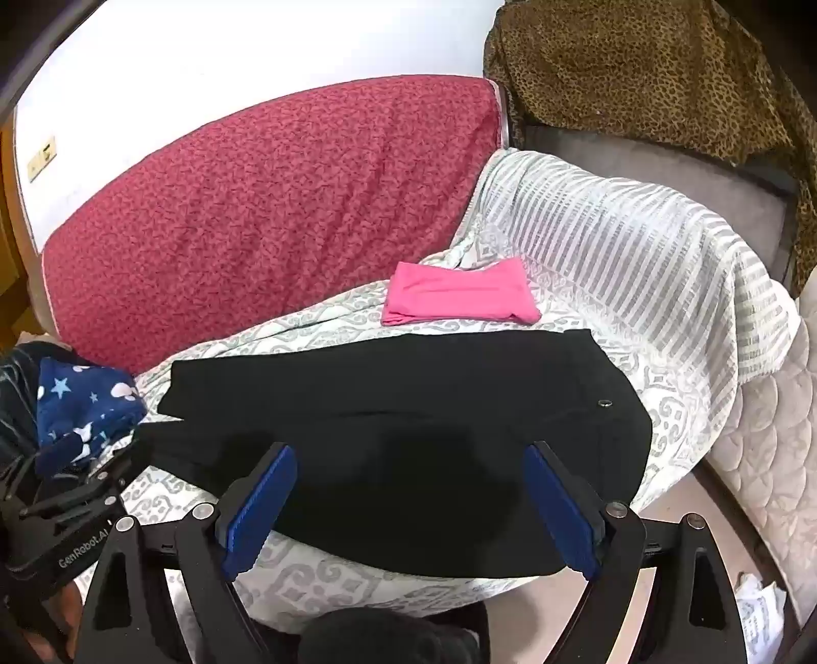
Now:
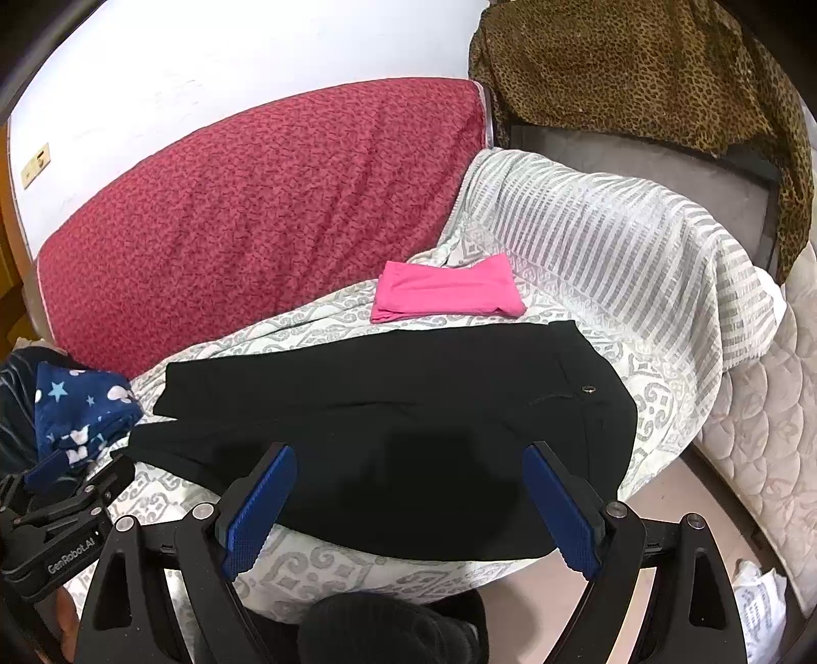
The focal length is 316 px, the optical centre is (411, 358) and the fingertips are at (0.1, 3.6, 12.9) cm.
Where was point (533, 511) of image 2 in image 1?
[534, 513]
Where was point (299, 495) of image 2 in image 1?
[301, 498]
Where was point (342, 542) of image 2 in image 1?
[349, 555]
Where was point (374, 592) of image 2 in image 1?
[380, 606]
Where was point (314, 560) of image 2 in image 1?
[320, 573]
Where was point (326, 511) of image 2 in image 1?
[326, 515]
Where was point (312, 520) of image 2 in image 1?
[315, 528]
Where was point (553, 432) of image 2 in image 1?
[566, 448]
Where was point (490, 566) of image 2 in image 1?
[498, 581]
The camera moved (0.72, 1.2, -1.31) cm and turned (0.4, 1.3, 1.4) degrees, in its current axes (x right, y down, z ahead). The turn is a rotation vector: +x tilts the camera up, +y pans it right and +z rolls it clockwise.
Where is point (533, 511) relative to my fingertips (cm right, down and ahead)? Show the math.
Match in image 1: (534, 513)
Lens distortion: too large to triangulate
Depth by eye ≈ 26.9 cm
Right of the camera ≈ 12.0 cm
Down from the camera ≈ 15.1 cm
From the fingertips = (right, down, depth) − fingertips = (12.0, 15.1, 26.9) − (0.1, 3.6, 12.9) = (11.9, 11.5, 14.0) cm
Between the fingers? no
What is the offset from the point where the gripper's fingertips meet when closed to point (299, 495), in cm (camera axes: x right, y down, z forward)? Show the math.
Match in image 1: (301, 498)
Lens distortion: too large to triangulate
Depth by eye ≈ 30.9 cm
Right of the camera ≈ -12.3 cm
Down from the camera ≈ 15.0 cm
From the fingertips = (right, down, depth) − fingertips = (-12.3, 15.0, 30.9) − (0.1, 3.6, 12.9) = (-12.4, 11.4, 18.0) cm
Between the fingers? no
